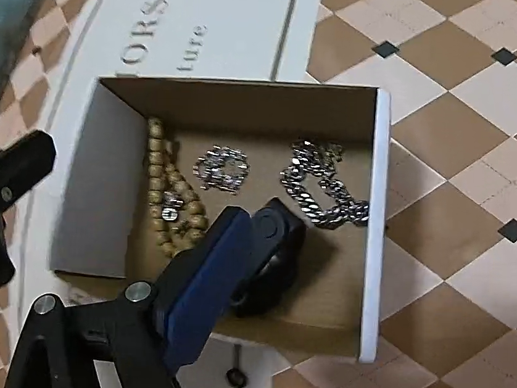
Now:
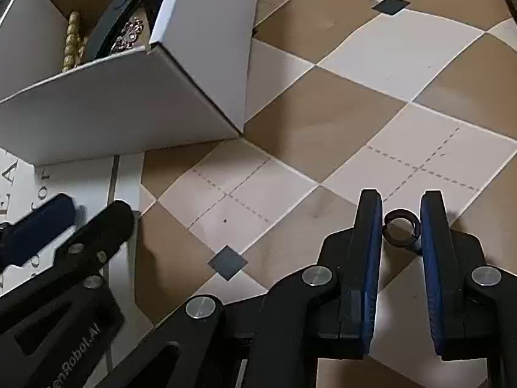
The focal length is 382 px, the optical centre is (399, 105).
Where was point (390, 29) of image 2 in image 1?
[509, 257]
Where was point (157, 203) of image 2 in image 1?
[291, 368]
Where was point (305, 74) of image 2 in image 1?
[434, 288]
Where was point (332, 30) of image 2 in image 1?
[460, 246]
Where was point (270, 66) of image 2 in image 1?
[402, 272]
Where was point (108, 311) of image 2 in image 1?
on the gripper
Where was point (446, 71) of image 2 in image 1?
out of view
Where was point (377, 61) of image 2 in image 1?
[495, 288]
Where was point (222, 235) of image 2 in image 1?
out of view
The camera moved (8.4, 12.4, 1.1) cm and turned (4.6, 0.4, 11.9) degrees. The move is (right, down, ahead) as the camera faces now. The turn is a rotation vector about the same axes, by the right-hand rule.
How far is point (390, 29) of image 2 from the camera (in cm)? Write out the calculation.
In image 1: (509, 257)
Lens distortion: too large to triangulate
Depth: about 18.2 cm
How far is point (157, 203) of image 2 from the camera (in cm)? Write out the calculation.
In image 1: (291, 368)
Lens distortion: too large to triangulate
Depth: about 14.6 cm
